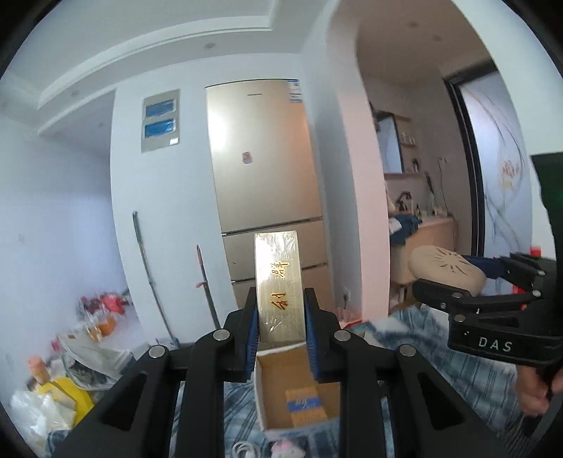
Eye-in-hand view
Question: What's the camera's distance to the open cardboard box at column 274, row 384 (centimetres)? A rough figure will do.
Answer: 34

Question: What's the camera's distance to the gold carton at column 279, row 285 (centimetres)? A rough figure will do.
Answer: 10

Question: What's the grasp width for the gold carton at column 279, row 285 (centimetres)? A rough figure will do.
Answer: 2

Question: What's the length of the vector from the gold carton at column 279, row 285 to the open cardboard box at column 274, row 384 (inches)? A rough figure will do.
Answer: 14

